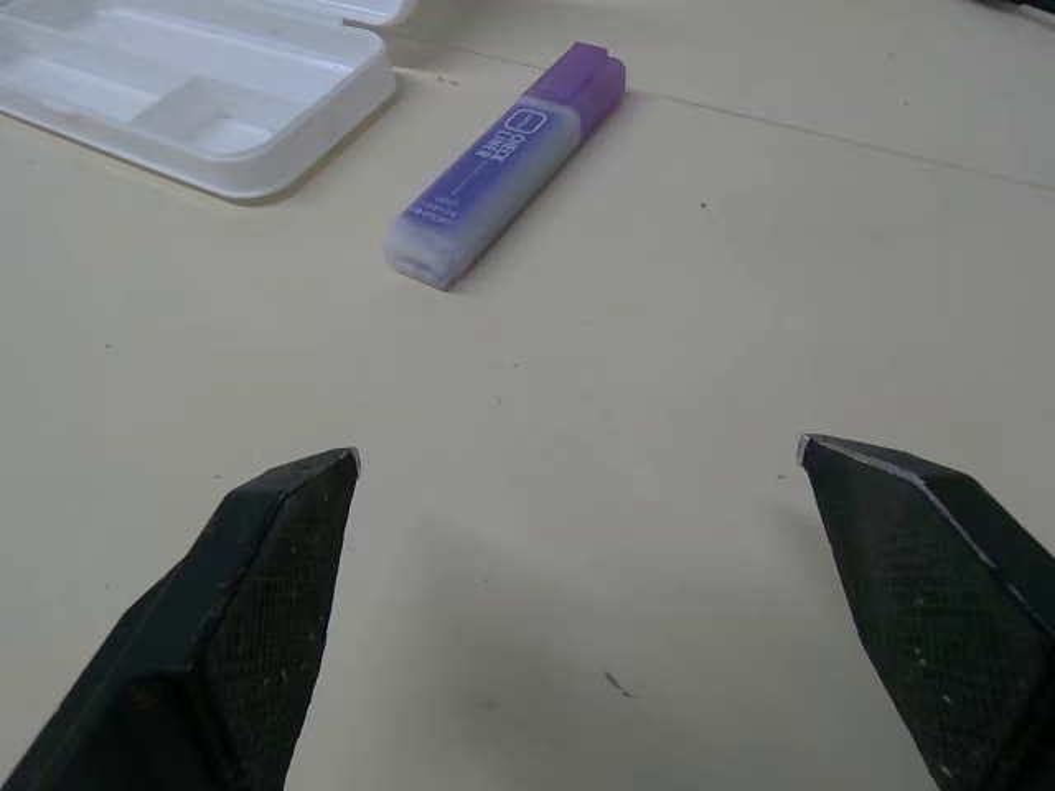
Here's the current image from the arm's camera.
Tell me how wide the purple marker is.
26 mm
What is the distance between the camera and the purple marker?
205 mm
